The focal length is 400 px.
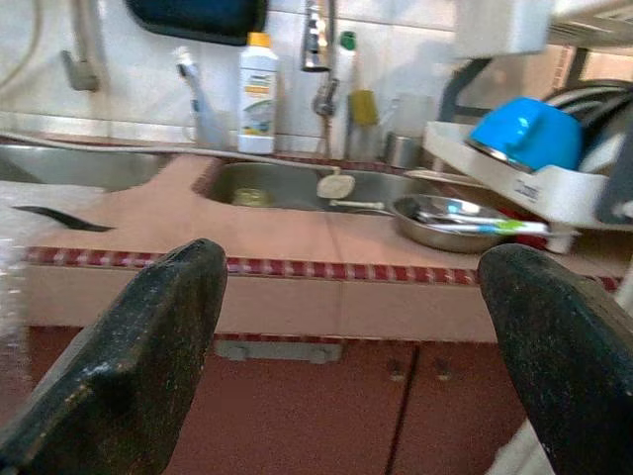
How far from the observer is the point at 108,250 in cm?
35.2

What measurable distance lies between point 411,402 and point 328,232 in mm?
246

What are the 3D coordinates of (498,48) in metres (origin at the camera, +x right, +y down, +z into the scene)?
(0.261, -0.262, 0.558)

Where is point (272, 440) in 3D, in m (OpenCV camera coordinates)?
(-0.054, 0.266, 0.507)

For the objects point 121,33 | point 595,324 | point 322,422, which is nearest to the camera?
point 595,324

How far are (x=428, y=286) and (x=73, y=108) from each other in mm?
808

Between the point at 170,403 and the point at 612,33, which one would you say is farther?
the point at 612,33

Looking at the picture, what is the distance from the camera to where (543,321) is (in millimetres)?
73

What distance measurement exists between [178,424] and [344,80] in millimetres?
774

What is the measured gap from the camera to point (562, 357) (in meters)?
0.068

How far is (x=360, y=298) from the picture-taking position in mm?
372

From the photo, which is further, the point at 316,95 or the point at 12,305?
the point at 316,95

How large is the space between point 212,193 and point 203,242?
52.9cm

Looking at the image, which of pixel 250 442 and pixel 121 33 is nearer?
pixel 250 442

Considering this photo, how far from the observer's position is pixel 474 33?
624 millimetres

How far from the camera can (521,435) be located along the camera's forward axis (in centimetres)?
48.4

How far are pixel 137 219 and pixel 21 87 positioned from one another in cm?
59.9

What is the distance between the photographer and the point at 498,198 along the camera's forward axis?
0.578 metres

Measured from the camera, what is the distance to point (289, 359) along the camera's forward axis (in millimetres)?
458

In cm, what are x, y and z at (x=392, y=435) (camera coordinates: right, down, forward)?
(10.2, 26.8, 52.2)

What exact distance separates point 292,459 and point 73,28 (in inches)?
32.78

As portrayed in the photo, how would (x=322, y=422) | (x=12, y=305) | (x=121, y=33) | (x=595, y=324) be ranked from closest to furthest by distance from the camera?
1. (x=595, y=324)
2. (x=12, y=305)
3. (x=322, y=422)
4. (x=121, y=33)

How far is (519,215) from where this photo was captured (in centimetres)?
47.6
